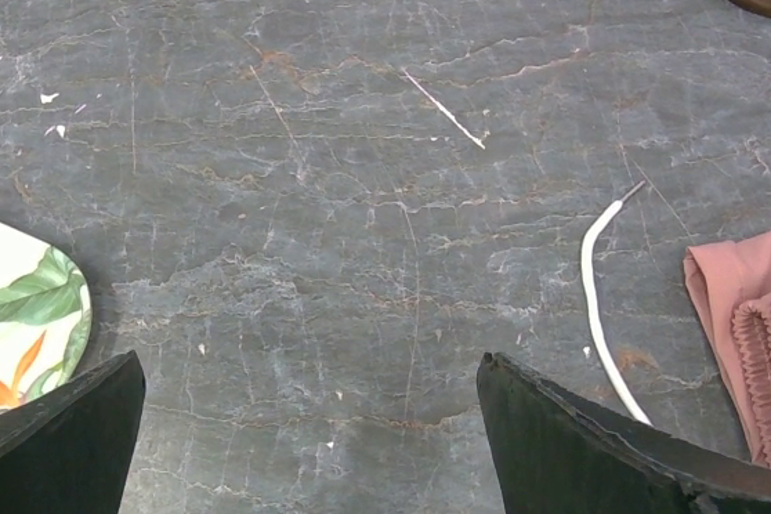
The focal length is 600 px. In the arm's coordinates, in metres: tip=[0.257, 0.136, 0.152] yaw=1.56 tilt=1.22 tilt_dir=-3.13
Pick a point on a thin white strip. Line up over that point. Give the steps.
Thin white strip: at (592, 296)
Spot straight below the gripper: (327, 431)
Offset right in the picture ≈ 0.133 m
Offset up in the picture ≈ 0.064 m
Picture right, in the arm's axes = (cos(yaw), sin(yaw)) = (cos(1.56), sin(1.56)) = (0.011, 1.000)
Picture up, in the arm's axes = (-sin(yaw), cos(yaw)) = (-1.000, 0.011)
Move = offset right × picture right + offset up × picture up = 0.133 × (0.011, 1.000) + 0.064 × (-1.000, 0.011) = (-0.063, 0.134) m
Goal = tip + move = (0.257, 0.136) + (-0.063, 0.134) = (0.194, 0.270) m
Distance to move = √((-0.063)² + 0.134²) = 0.148 m
Lined up before moving (within 0.02 m)? 0.148 ≥ 0.02, so no
